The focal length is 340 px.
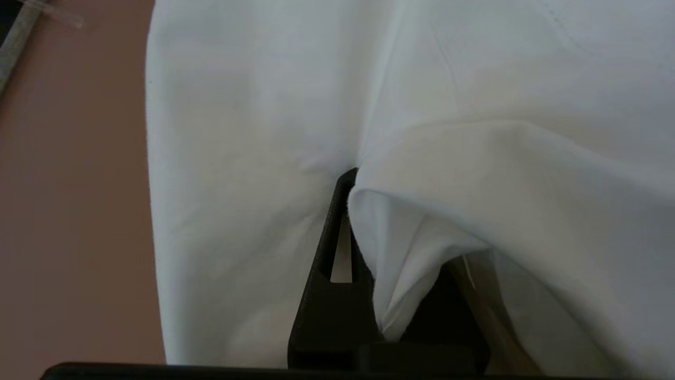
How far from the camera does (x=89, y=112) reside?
1.02 meters

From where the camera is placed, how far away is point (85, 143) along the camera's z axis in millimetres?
990

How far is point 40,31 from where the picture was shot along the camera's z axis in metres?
1.01

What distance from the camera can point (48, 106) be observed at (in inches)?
38.08

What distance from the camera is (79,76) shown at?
104.1cm

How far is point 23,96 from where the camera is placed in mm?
940

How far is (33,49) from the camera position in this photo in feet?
3.26

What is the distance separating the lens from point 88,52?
1.06 m
